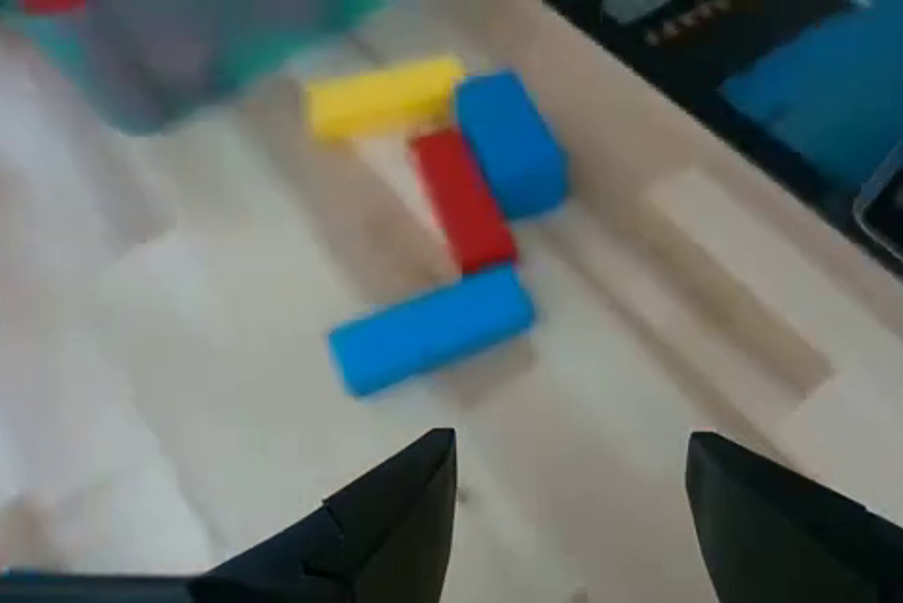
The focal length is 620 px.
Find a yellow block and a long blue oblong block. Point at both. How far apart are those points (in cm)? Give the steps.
Yellow block: pixel (394, 96), depth: about 28.8 cm
Long blue oblong block: pixel (441, 326), depth: about 22.9 cm
Gap across the image: about 11.4 cm
Depth gap = 28.8 - 22.9 = 5.9 cm
Total distance = sqrt(gap across the image^2 + depth gap^2) = sqrt(11.4^2 + 5.9^2) = 12.8 cm
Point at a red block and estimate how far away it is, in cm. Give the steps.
Pixel: (466, 212)
Edges: (436, 211), (489, 188)
Span in the image = sqrt((489 - 436)^2 + (211 - 188)^2) = 58 px
True span: about 2.4 cm
Distance from the camera = focal length * true span / span in the image = 620 * 2.4 / 58 = 25.7 cm
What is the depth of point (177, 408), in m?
0.230
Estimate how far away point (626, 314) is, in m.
0.249
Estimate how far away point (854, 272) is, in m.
0.257
